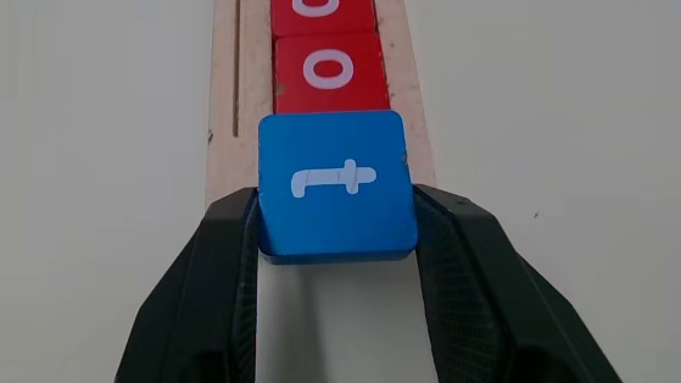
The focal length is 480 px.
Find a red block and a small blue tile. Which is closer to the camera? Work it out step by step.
Red block: pixel (330, 72), depth ≈ 12.6 cm
Small blue tile: pixel (335, 190), depth ≈ 9.5 cm
Compare the depths: 9.5 < 12.6
Answer: small blue tile
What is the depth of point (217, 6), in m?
0.149
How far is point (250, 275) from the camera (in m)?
0.075
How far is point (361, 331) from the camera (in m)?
0.115
